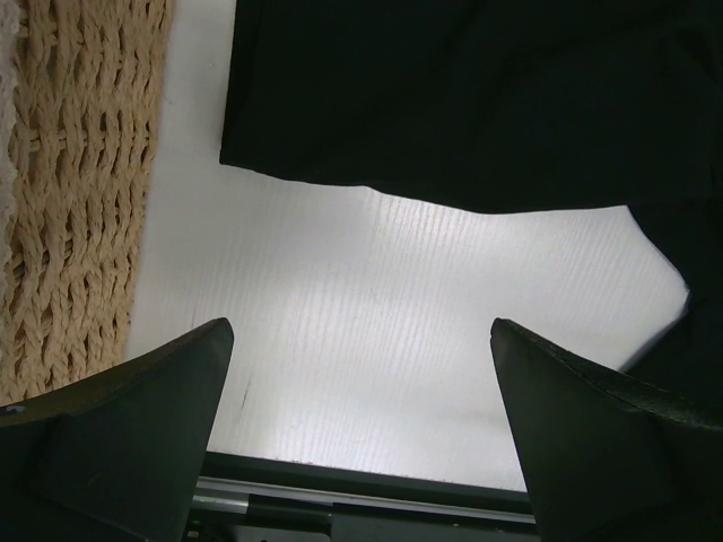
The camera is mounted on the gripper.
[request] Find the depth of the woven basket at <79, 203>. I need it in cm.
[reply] 17.2
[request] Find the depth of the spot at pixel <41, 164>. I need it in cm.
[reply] 14.1
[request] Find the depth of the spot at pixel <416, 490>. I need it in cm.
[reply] 33.5
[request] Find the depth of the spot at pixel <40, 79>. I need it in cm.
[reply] 13.3
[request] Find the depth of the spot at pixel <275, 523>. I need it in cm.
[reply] 32.6
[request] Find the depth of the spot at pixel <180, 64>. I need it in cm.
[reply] 23.2
